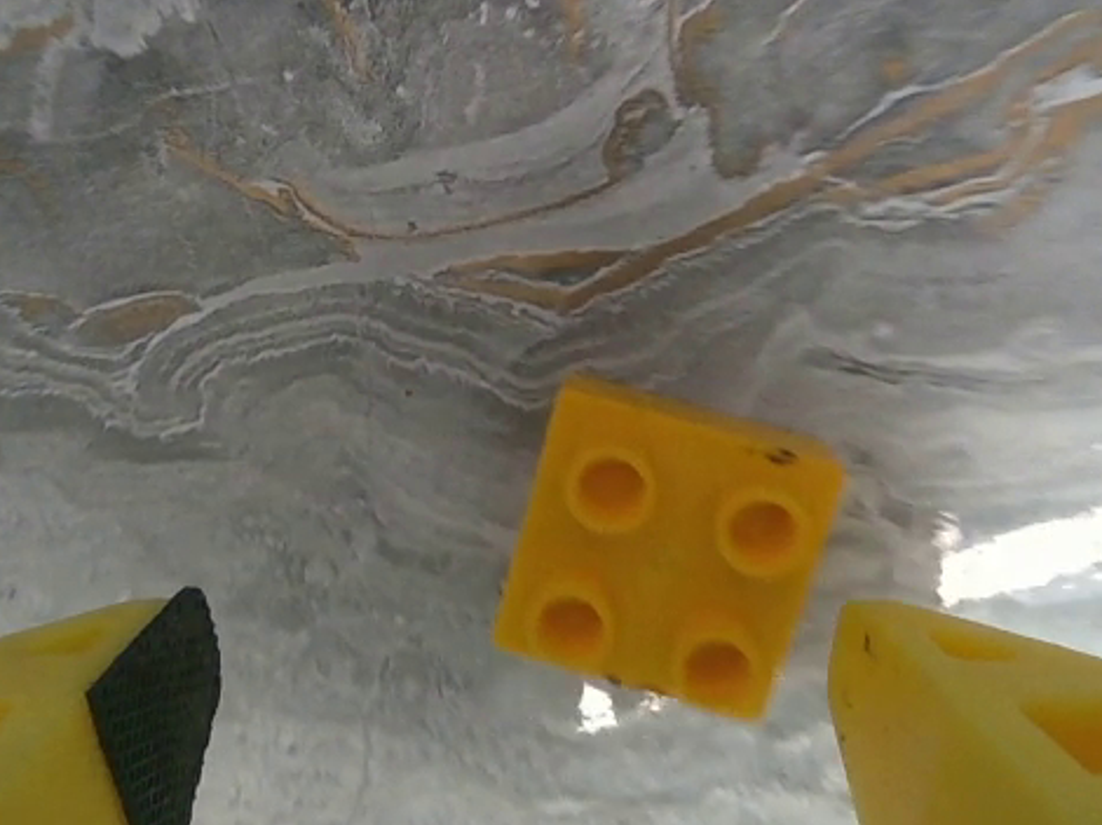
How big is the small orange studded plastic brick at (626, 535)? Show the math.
Physical size ≈ 3.1 cm
Opposite edges: (528, 507), (808, 588)
Apparent size = √((808 − 528)² + (588 − 507)²) = 291 px
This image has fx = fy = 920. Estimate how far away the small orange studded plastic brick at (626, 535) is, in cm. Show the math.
Depth = focal length × physical size / apparent size = 920 × 3.1 / 291 = 9.8 cm
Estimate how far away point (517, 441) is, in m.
0.110
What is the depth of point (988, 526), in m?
0.104
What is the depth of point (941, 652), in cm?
7.6
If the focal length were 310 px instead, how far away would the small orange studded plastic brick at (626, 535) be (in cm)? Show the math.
Depth = focal length × physical size / apparent size = 310 × 3.1 / 291 = 3.3 cm
